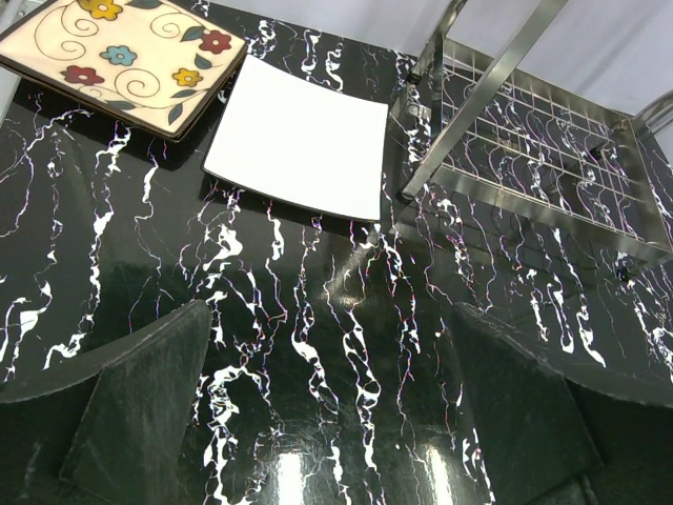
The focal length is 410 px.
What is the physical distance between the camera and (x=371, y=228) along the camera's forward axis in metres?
0.51

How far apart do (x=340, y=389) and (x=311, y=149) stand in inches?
11.28

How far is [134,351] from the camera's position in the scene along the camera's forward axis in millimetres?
93

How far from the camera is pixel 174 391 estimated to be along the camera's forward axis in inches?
4.39

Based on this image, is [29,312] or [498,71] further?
[498,71]

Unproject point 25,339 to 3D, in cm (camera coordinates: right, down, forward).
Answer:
(-26.3, 7.0, 34.1)

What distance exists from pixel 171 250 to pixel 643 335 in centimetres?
63.6

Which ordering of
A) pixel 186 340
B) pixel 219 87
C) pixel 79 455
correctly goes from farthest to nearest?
pixel 219 87 > pixel 186 340 > pixel 79 455

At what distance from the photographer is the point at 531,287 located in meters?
0.55

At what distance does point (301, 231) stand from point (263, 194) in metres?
0.06

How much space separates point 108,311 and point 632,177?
78.8 centimetres

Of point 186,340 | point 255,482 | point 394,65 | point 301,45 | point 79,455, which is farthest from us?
point 394,65

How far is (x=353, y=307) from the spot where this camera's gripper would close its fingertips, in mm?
306

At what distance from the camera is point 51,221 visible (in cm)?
39.1

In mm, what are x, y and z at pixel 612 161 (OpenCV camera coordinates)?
(520, -180, 768)

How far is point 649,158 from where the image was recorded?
82.0 centimetres

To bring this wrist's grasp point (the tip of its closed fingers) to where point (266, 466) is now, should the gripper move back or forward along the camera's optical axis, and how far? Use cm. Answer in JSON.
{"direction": "forward", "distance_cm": 20.5}

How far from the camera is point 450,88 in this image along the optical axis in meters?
0.71

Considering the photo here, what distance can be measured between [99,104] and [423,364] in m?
0.45

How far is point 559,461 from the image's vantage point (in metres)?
0.08

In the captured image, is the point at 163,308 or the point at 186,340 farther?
the point at 163,308

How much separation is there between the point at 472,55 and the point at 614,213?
14.14 inches

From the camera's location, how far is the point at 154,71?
19.23 inches

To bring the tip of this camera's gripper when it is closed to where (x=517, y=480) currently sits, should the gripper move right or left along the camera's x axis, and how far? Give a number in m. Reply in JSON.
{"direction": "right", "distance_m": 0.044}

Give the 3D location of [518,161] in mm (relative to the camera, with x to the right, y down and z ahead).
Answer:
(299, -157, 674)

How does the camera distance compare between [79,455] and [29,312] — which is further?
[29,312]

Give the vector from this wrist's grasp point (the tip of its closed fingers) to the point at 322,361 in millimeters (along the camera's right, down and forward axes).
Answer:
(-14, 87, 264)
